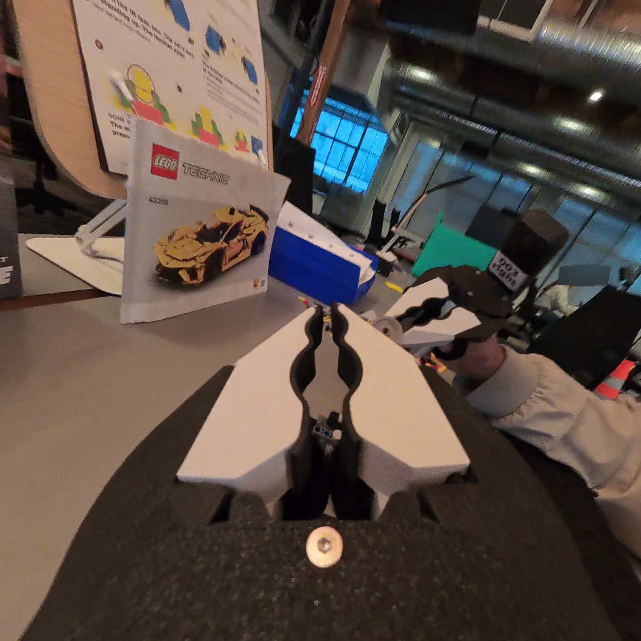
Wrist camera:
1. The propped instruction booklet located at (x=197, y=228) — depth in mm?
359
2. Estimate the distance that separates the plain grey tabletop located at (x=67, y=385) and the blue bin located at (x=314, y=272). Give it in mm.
443
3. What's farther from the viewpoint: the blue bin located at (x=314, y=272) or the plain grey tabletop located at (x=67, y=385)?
blue bin
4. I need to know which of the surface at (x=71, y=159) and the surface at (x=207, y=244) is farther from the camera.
surface at (x=207, y=244)
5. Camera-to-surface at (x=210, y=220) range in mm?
374
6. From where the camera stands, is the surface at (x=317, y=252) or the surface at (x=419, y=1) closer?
surface at (x=317, y=252)
